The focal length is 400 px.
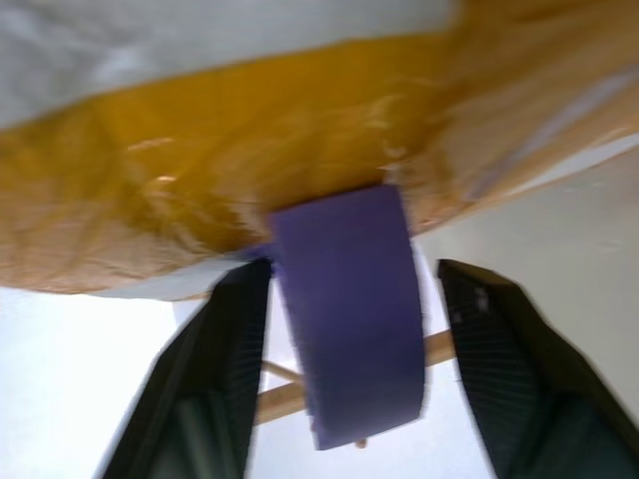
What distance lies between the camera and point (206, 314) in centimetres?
7.8

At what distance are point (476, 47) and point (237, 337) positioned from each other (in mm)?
64

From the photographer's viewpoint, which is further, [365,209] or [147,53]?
[365,209]

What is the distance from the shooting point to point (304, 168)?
7.1cm

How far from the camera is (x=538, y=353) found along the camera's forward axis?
67 mm

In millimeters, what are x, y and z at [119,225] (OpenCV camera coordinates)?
(-39, -3, 77)

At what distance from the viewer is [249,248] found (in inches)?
3.88

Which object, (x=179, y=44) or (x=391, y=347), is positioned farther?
(x=391, y=347)

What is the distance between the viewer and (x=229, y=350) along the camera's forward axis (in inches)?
2.81

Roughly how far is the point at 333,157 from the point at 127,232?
45mm

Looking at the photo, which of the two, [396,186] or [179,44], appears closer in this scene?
[179,44]

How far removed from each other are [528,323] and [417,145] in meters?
0.04

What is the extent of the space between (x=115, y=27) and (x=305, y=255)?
4.7 centimetres

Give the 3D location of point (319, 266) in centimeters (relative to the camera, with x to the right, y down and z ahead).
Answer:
(0.0, 0.5, 7.7)

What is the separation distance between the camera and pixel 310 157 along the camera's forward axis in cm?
6.9

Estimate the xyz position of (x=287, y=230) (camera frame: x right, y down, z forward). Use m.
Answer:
(-0.006, -0.002, 0.078)

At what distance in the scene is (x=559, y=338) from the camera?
7.0 centimetres

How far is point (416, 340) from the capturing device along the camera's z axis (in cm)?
8.3

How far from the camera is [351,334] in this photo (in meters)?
0.08

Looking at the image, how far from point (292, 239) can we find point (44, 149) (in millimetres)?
44
